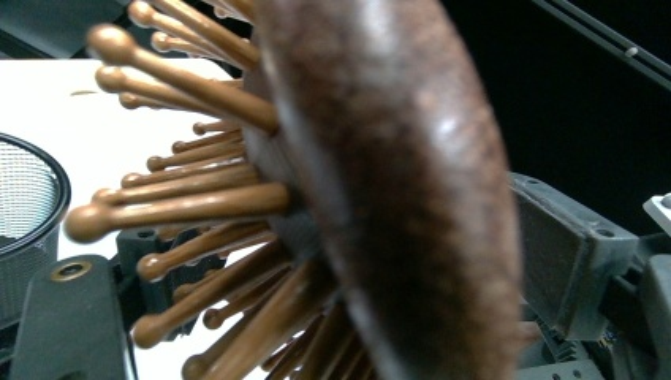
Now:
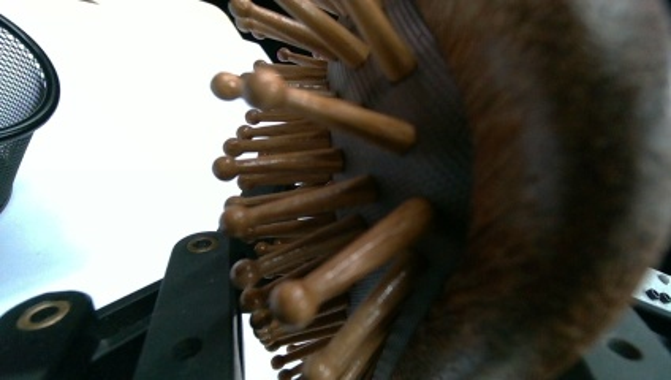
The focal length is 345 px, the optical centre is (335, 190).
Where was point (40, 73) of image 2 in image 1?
[51, 174]
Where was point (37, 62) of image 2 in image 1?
[47, 166]
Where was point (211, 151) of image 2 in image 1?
hidden
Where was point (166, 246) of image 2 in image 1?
hidden
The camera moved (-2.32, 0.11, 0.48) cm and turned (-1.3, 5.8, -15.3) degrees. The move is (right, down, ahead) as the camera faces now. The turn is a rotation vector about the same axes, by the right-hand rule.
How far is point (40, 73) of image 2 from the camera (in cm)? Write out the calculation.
Match in image 1: (51, 174)
Lens distortion: small
Without the rotation = (51, 174) rotated by (1.3, -5.8, 15.3) degrees = (3, 78)
Disparity in x = 3 - 40 = -37 px
Pixels from centre = 3 - 335 = -332 px
Depth = (focal length * move right - pixels from centre * move ahead) / disparity = (345 * (-2.32) - (-332) * 0.48) / (-37) = (-800.4 - (-159.36)) / (-37) = -641.04 / (-37) = 17.3 cm
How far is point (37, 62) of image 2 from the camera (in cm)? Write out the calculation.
Match in image 1: (47, 166)
Lens distortion: small
Without the rotation = (47, 166) rotated by (1.3, -5.8, 15.3) degrees = (1, 68)
Disparity in x = 1 - 37 = -36 px
Pixels from centre = 1 - 335 = -334 px
Depth = (focal length * move right - pixels from centre * move ahead) / disparity = (345 * (-2.32) - (-334) * 0.48) / (-36) = (-800.4 - (-160.32)) / (-36) = -640.08 / (-36) = 17.8 cm
